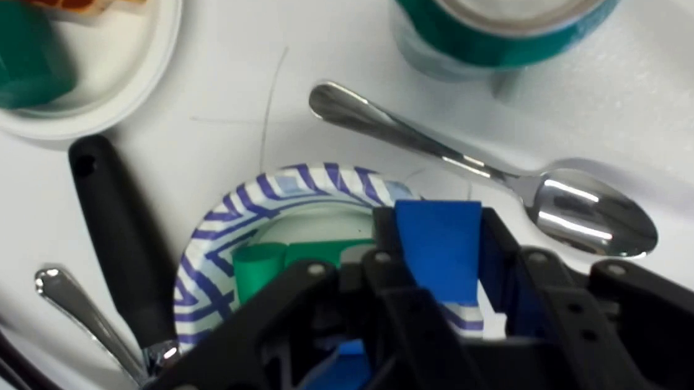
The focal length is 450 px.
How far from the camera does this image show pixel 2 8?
8.18 inches

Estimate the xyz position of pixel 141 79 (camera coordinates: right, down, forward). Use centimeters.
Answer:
(-10.2, -5.8, 22.6)

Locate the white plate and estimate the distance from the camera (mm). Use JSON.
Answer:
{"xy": [113, 54], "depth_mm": 237}

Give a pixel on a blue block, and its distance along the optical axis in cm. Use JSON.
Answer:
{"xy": [442, 260], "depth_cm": 15.5}

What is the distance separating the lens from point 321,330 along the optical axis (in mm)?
119

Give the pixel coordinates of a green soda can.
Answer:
[507,49]

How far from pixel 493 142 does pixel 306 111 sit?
0.097 meters

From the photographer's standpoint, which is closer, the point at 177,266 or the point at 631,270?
the point at 631,270

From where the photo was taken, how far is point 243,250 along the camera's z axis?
0.752 feet

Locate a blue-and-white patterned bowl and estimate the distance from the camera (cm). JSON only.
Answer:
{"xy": [206, 241], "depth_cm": 20.5}

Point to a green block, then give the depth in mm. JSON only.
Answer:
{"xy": [17, 54], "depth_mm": 209}

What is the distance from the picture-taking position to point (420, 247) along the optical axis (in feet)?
0.508

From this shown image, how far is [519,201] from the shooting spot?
0.235 m

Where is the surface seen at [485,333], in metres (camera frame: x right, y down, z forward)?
(0.075, 0.075, 0.247)

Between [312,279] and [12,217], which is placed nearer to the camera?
[312,279]

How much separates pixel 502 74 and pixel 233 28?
13.7 centimetres

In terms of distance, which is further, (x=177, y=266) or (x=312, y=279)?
(x=177, y=266)

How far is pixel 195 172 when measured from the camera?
0.810 feet

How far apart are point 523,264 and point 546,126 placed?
12.6cm

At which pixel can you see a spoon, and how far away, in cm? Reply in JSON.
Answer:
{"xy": [582, 209], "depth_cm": 21.6}

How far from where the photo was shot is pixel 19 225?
0.262 meters

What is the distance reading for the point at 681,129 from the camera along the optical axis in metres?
0.221

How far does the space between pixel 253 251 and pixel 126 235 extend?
0.065 metres
